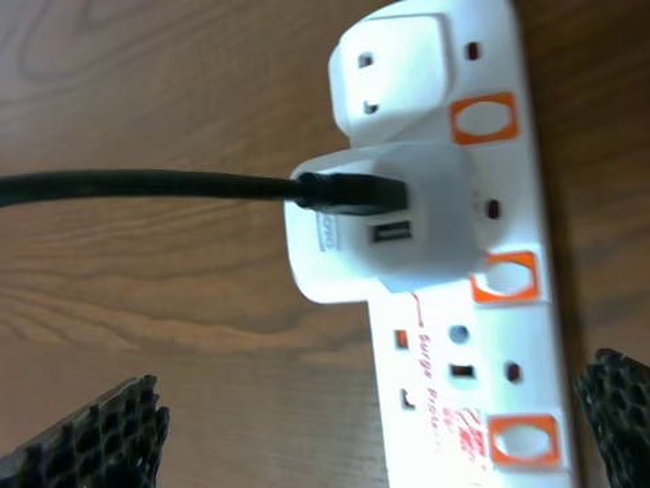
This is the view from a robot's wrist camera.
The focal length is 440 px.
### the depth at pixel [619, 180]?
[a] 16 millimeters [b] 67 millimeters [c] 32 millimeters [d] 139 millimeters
d

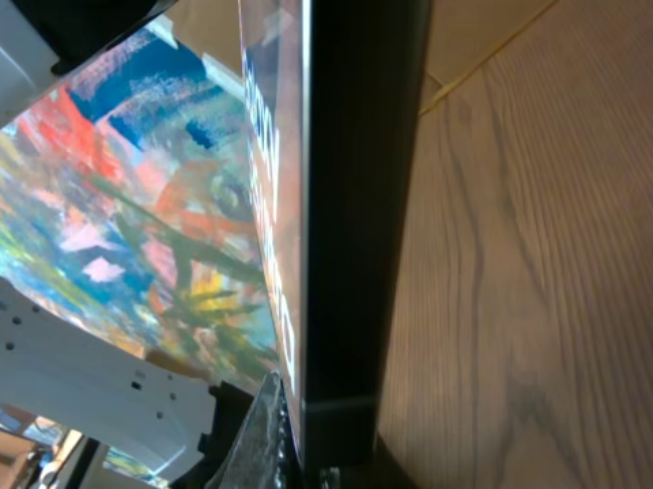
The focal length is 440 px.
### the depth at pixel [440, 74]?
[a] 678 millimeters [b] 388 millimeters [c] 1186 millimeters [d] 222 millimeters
a

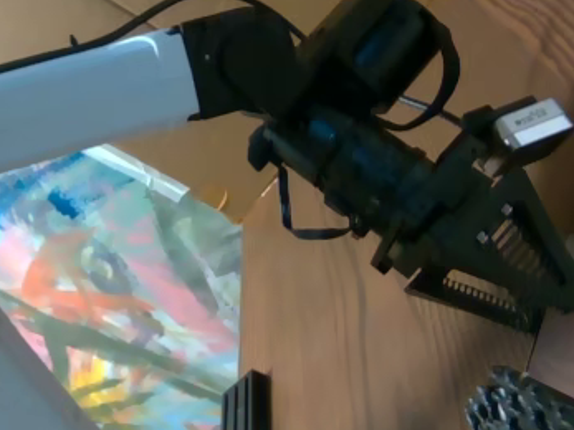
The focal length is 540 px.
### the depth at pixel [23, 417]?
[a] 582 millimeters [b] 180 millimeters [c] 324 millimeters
c

